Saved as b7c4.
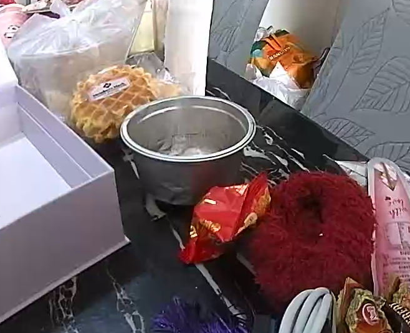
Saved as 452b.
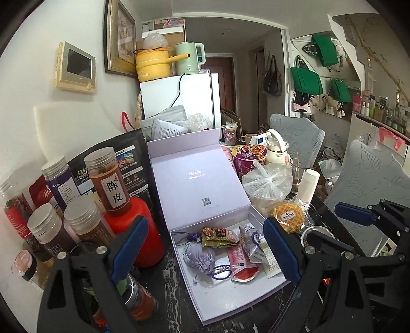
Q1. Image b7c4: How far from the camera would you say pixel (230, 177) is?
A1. Maybe 269 mm.

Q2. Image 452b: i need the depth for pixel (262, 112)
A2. 2748 mm.

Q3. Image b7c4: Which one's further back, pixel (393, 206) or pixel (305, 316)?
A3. I'd go with pixel (393, 206).

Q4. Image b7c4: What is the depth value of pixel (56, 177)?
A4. Close to 311 mm.

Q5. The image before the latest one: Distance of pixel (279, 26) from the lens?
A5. The camera is 2163 mm from pixel (279, 26).

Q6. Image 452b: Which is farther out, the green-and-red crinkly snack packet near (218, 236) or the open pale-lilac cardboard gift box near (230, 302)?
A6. the green-and-red crinkly snack packet

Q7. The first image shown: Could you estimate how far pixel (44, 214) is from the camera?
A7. That's 197 mm.

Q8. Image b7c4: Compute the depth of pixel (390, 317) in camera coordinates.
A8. It's about 141 mm away.

